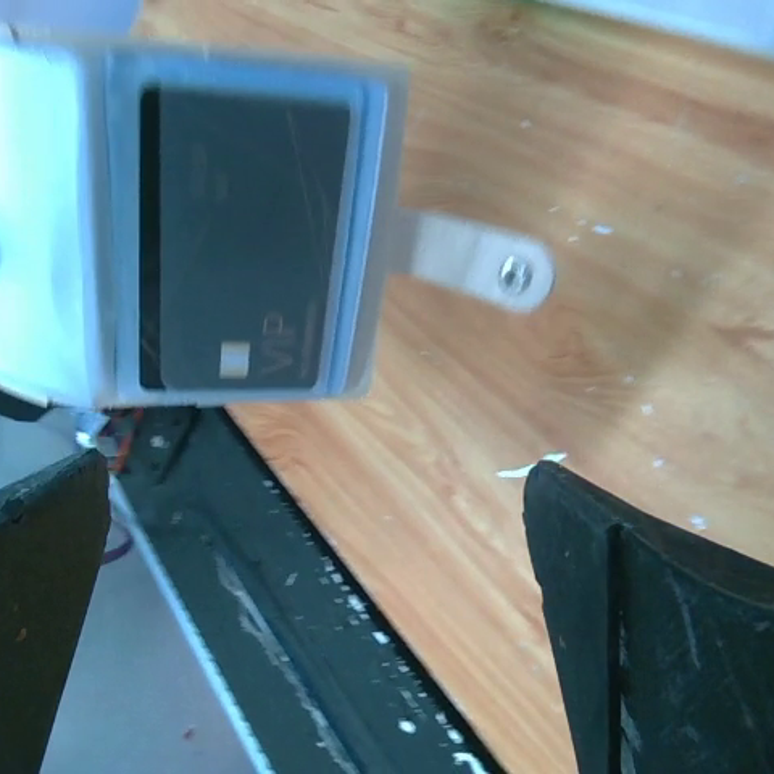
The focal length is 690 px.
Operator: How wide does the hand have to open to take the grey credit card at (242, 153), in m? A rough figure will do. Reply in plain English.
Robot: The real width of the grey credit card at (242, 153) is roughly 0.05 m.
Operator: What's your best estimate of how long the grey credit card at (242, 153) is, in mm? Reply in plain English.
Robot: At its longest, the grey credit card at (242, 153) measures roughly 80 mm.
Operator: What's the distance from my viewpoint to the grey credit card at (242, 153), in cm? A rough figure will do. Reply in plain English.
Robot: The distance from the camera to the grey credit card at (242, 153) is 17 cm.
